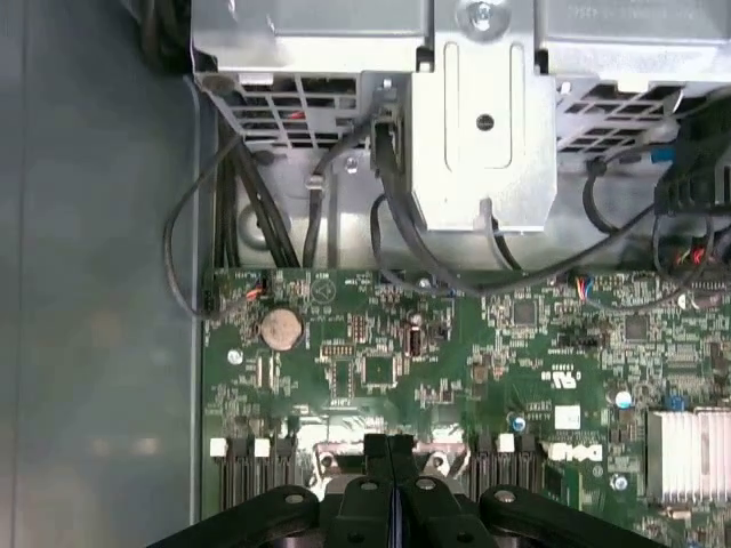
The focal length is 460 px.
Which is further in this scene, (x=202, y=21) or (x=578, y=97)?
(x=578, y=97)

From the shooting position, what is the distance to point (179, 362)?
204mm

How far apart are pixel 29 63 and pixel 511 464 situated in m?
0.239

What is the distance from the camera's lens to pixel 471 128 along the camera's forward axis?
5.87 inches

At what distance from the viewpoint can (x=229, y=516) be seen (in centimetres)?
9.7

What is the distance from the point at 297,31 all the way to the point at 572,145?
14.9cm

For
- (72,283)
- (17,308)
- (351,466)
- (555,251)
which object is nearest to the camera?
(17,308)

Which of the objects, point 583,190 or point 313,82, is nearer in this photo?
point 313,82

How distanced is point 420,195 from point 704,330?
0.186 metres

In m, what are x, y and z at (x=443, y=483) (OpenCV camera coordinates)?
(0.020, 0.051, 0.113)

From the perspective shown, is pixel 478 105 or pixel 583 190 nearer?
pixel 478 105

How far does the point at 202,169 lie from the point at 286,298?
7.7 centimetres

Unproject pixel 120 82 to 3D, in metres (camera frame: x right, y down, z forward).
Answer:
(-0.079, -0.064, 0.146)

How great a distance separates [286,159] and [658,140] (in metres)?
0.185

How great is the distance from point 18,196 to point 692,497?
0.296 metres

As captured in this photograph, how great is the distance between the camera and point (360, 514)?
96 mm

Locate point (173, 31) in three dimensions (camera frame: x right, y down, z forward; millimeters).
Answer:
(-66, -86, 156)

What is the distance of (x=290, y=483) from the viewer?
0.222 meters

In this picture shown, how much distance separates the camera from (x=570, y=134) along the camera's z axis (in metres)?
0.211

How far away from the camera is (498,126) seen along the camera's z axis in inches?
5.88

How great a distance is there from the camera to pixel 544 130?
5.90 inches

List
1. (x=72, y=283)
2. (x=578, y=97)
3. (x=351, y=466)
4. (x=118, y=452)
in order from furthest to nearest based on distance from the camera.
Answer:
(x=351, y=466)
(x=578, y=97)
(x=118, y=452)
(x=72, y=283)

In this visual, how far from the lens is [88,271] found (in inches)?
5.00
